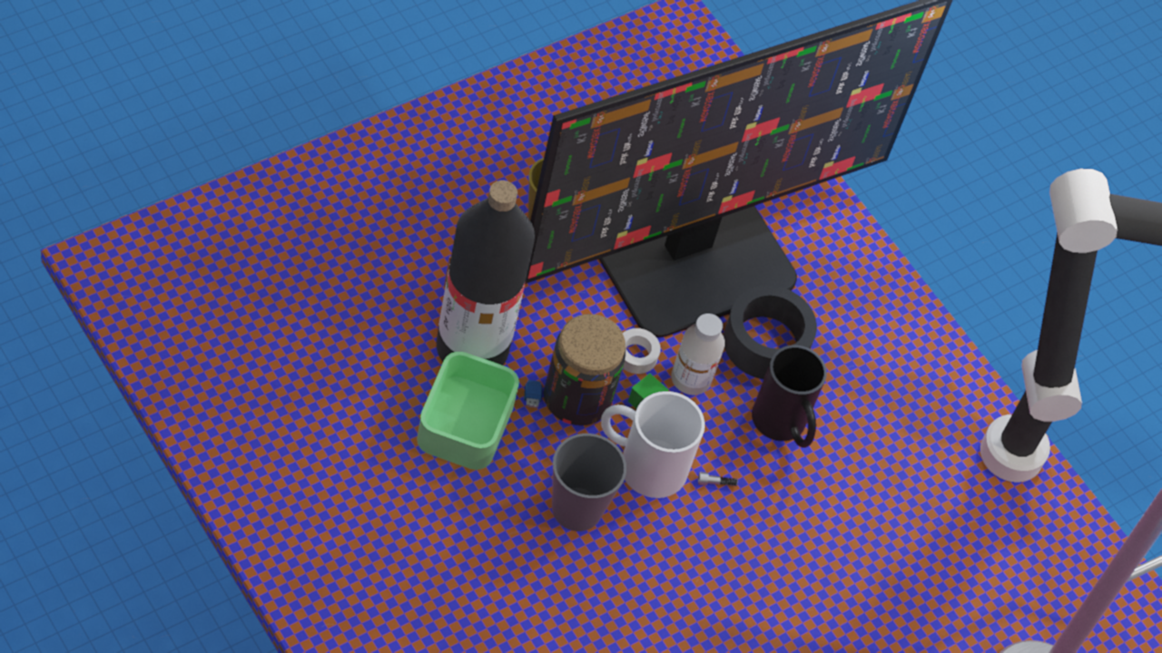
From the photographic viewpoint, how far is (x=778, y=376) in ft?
9.628

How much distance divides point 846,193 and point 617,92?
320 millimetres

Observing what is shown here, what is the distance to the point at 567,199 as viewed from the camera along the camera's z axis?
9.117ft

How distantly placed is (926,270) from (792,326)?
103.7 centimetres

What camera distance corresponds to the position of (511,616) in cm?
276.1

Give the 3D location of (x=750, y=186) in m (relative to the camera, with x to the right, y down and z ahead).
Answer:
(0.201, -0.167, 2.959)

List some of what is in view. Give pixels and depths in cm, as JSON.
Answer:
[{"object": "bolt", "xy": [715, 480], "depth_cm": 288.1}, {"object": "bottle", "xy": [486, 277], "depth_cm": 275.3}]

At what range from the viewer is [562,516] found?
2.811 m

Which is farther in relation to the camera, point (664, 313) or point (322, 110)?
point (322, 110)

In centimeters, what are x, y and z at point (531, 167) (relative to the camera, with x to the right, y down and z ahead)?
(-6.0, -19.2, 300.2)

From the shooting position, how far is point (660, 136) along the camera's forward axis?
2762 mm

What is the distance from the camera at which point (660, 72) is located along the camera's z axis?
322.0 cm

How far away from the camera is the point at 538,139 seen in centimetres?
313.2

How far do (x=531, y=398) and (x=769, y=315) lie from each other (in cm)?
32.5

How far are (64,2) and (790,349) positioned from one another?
168.6 centimetres

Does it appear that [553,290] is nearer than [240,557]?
No

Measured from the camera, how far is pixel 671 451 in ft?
9.133
